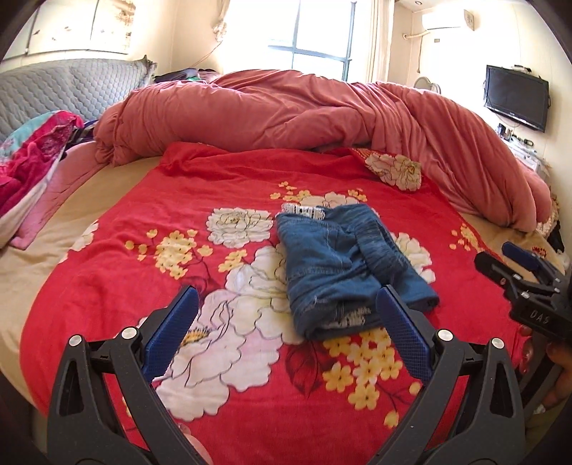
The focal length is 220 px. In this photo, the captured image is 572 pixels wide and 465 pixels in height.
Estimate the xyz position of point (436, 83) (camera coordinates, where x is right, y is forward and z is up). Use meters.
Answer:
(1.948, 1.872, 1.862)

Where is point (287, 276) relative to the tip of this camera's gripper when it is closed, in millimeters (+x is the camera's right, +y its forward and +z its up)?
(3, 105, -17)

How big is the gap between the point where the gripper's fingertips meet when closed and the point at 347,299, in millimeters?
90

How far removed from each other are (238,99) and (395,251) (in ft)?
1.837

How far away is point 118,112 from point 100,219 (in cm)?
48.0

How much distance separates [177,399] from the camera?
0.127m

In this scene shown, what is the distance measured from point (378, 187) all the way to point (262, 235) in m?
0.344

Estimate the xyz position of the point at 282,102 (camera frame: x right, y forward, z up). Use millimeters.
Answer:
(-9, 584, 378)

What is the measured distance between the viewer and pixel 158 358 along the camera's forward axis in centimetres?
6.4

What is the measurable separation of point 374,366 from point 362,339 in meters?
0.034

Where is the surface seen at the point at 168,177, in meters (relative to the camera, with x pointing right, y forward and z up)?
(-0.291, 0.486, 0.126)

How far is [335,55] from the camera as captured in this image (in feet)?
8.836

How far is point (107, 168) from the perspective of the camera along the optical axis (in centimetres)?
57.7

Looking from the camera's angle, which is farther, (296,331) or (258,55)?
(258,55)

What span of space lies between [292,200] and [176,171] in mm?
315

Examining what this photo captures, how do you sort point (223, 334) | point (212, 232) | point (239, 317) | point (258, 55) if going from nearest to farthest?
point (223, 334)
point (239, 317)
point (212, 232)
point (258, 55)

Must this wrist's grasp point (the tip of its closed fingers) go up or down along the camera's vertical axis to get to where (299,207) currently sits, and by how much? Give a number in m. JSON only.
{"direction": "up", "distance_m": 0.069}

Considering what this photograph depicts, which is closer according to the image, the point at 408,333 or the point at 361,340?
the point at 408,333

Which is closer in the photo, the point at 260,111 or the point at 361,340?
the point at 361,340

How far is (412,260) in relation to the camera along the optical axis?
1.011 feet

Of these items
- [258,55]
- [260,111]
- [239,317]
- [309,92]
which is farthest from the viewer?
[258,55]

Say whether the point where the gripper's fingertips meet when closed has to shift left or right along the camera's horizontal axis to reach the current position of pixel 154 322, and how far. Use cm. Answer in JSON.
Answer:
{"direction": "left", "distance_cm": 5.3}

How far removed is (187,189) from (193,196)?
45 mm

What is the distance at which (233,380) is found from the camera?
0.151 m

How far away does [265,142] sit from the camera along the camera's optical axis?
0.567 m

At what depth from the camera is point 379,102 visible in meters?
0.557

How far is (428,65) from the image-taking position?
75.34 inches
